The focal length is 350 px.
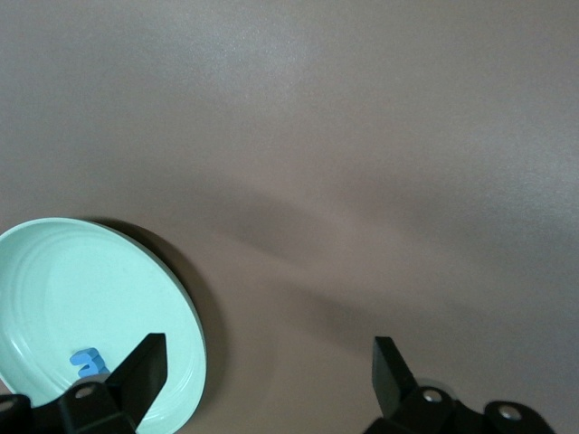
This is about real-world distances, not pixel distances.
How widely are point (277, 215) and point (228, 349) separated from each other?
118 millimetres

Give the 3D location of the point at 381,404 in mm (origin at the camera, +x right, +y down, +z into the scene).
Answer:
(34, 70, 133)

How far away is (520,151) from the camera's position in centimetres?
20.2

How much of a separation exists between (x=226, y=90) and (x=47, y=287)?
225mm

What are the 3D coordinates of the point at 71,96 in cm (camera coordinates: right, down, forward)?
(-15.6, -8.8, 24.5)

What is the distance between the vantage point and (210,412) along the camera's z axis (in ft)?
0.972

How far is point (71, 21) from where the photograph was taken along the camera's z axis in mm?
231

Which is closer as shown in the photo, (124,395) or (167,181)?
(124,395)

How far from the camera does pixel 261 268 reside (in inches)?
9.92

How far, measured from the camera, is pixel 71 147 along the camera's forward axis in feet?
0.839

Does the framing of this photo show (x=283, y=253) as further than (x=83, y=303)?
No

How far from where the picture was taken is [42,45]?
239mm

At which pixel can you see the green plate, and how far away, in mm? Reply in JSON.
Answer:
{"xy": [64, 280], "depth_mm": 287}

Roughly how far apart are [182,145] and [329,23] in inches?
4.77

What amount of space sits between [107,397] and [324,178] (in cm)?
16.5

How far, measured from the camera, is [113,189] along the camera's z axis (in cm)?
25.8

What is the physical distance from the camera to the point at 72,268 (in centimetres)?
28.2
